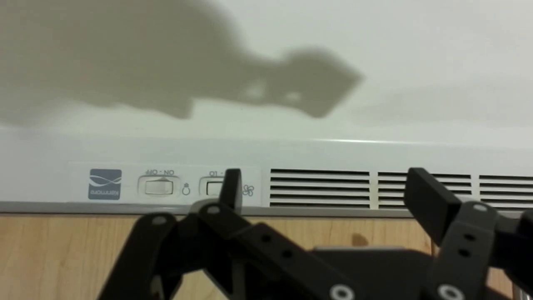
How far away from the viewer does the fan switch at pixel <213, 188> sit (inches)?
9.4 inches
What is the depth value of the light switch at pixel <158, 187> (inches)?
9.2 inches
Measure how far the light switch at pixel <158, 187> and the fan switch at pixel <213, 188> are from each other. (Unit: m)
0.042 meters
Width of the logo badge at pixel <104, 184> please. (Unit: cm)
2.3 centimeters
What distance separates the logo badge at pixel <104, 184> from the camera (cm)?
23.0 centimeters
